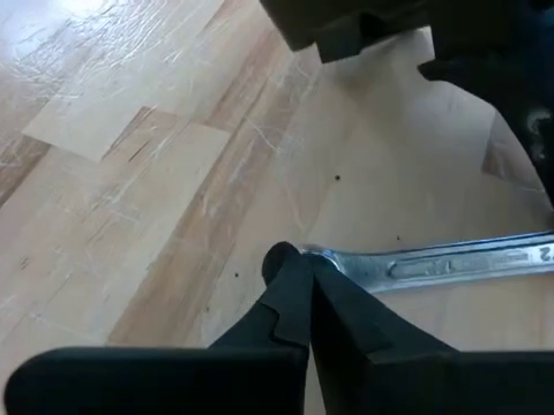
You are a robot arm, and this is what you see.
distance from the slim silver wrench at (476, 259) to the spot at pixel (308, 78)?
A. 2.1 inches
B. 4.2 inches
Answer:
B
Please give distance of the spot at pixel (538, 30) from the spot at pixel (503, 332).
A. 7.3 inches
B. 0.8 inches
C. 1.7 inches
D. 3.5 inches
Answer:
D
What's the range from the camera to the slim silver wrench at (476, 259)?
A. 4.8 inches
B. 8.7 inches
C. 1.5 inches
D. 2.7 inches
Answer:
A
How far is the spot at pixel (174, 46) away from the spot at pixel (223, 129)?
A. 3.8 inches
B. 2.3 inches
Answer:
B
In terms of distance from the camera, by what margin does the spot at pixel (293, 143) exceed the spot at pixel (538, 30)?
A. 1.0 inches
B. 2.1 inches
Answer:
B
